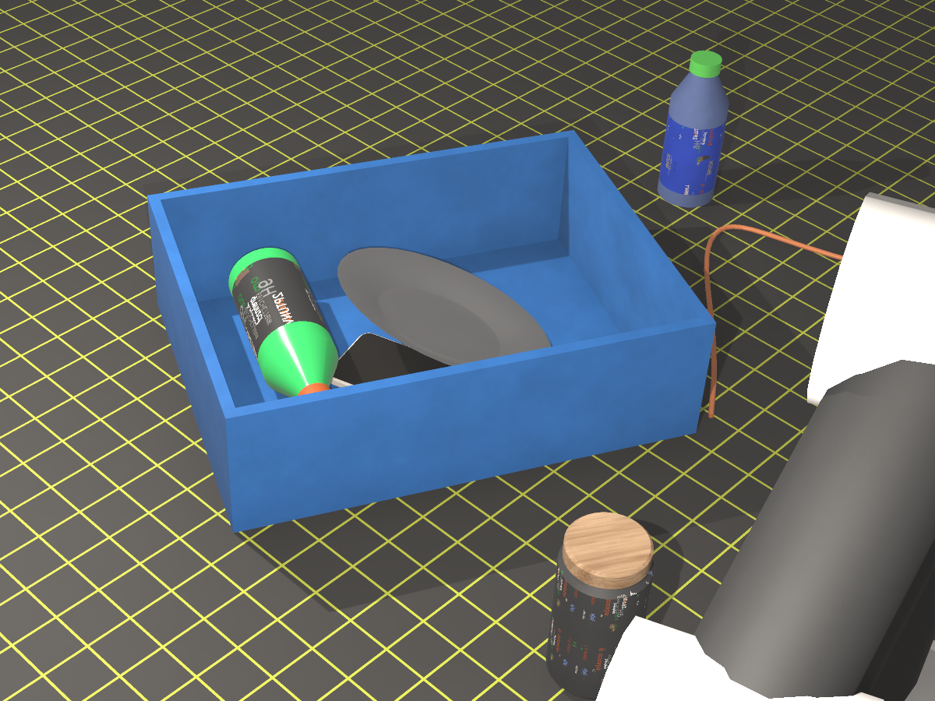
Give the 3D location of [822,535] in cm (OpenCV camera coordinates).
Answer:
(14.6, 7.6, 66.1)

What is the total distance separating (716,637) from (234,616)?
0.598 meters

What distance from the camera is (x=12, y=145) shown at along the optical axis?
1660 millimetres

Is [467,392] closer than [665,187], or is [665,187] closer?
[467,392]

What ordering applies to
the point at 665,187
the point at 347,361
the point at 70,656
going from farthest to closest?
the point at 665,187 → the point at 347,361 → the point at 70,656

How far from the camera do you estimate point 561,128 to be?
5.690ft

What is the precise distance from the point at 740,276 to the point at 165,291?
545 millimetres

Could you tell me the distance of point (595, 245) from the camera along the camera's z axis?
148.1cm

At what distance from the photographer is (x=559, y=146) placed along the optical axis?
59.07 inches

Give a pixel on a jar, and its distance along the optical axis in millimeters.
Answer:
[596, 597], 1073 millimeters

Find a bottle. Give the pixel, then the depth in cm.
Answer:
(283,322), 135.0 cm

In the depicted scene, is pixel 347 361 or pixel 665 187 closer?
pixel 347 361

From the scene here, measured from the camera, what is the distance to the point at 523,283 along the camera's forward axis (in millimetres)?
1513

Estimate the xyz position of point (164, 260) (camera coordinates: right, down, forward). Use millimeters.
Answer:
(-255, -76, 1355)

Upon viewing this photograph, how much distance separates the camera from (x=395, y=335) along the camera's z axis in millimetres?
1331

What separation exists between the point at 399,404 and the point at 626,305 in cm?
29.7

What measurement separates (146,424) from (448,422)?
267mm

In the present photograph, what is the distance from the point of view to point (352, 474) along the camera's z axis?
4.130 ft

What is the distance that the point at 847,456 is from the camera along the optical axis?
26.40 inches
